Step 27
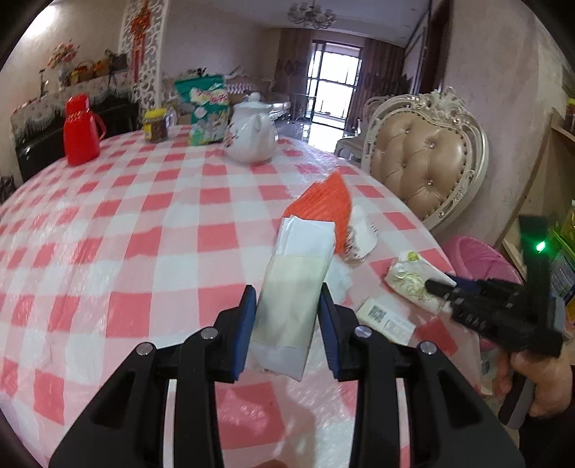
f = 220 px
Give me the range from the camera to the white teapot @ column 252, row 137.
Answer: 0.439 m
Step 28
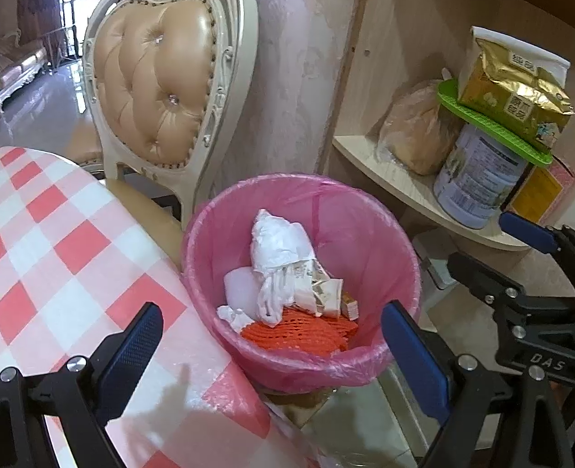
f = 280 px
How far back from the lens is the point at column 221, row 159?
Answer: 0.491 m
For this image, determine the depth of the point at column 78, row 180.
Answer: 0.302 m
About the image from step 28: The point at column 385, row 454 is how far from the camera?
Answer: 0.709 m
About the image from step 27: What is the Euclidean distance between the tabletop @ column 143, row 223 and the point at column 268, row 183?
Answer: 0.250 m
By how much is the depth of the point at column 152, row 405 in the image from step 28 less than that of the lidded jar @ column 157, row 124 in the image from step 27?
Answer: 0.390 m
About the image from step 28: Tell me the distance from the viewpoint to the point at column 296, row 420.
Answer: 0.335 m
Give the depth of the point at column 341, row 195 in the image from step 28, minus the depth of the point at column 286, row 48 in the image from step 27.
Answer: -3.741 m
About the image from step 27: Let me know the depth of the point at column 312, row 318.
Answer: 0.110 m
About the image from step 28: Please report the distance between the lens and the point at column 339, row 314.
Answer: 0.370 m
